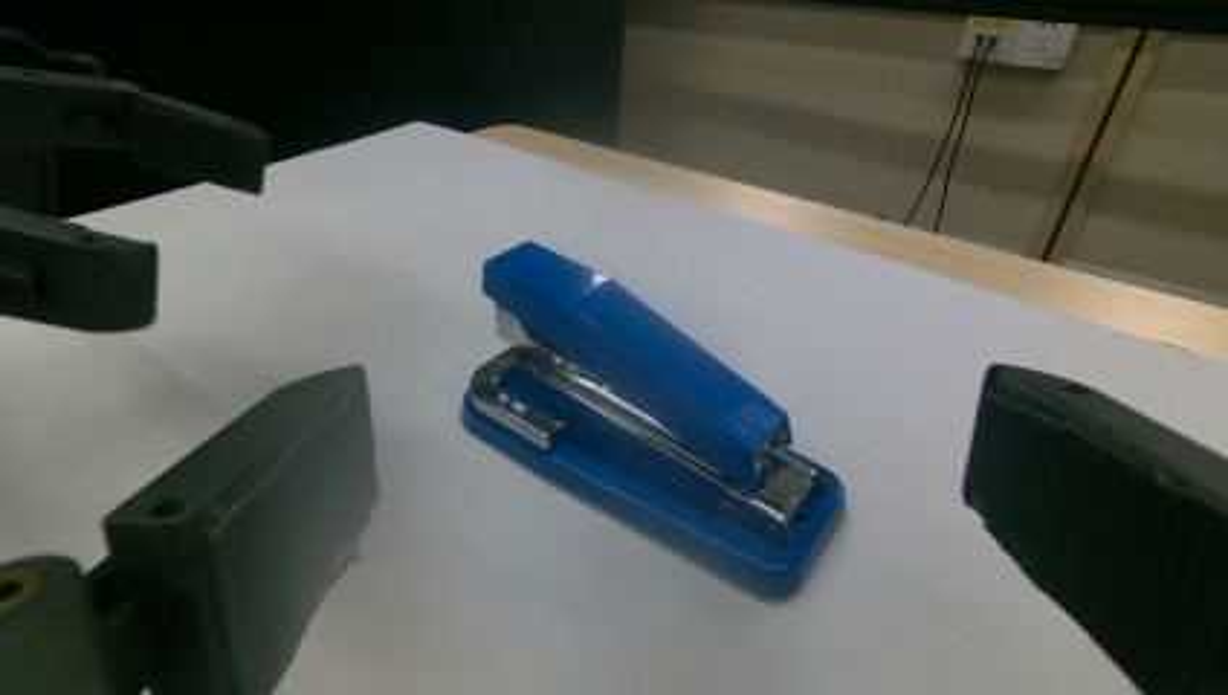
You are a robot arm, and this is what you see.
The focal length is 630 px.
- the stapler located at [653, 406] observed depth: 19 cm
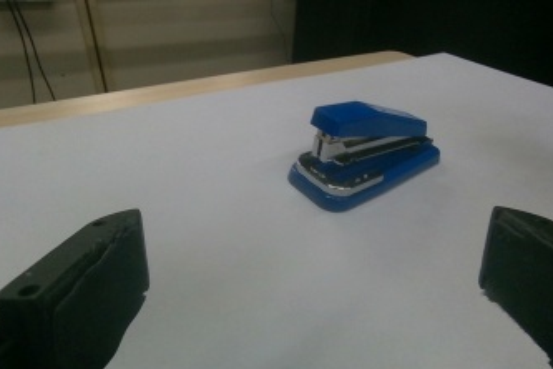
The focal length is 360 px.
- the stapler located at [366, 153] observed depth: 26 cm
